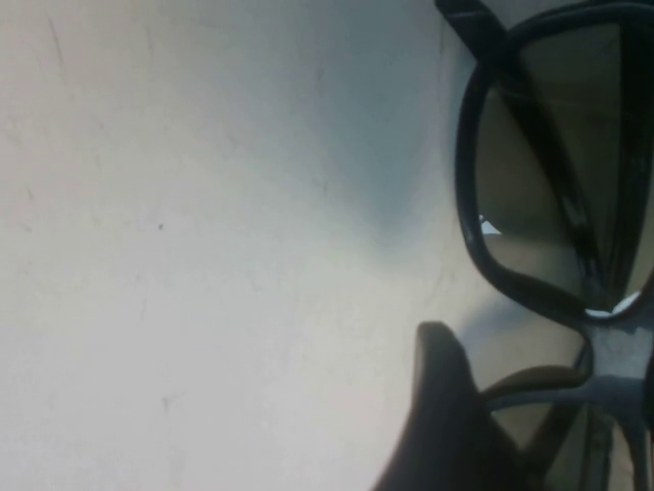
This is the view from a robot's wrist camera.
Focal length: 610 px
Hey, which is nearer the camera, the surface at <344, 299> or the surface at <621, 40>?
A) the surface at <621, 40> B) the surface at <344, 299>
A)
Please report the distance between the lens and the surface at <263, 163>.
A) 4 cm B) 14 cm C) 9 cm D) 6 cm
B)
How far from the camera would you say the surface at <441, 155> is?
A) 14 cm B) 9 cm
A)
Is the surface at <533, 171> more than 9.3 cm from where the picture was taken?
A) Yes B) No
A)
